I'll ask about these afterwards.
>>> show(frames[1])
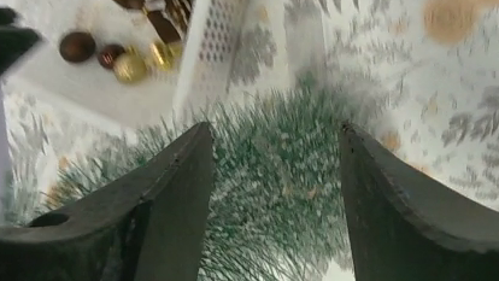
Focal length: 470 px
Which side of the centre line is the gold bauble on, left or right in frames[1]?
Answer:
left
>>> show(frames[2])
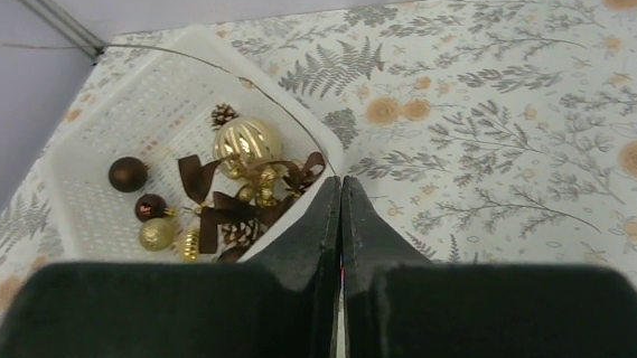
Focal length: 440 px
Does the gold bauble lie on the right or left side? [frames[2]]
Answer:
left
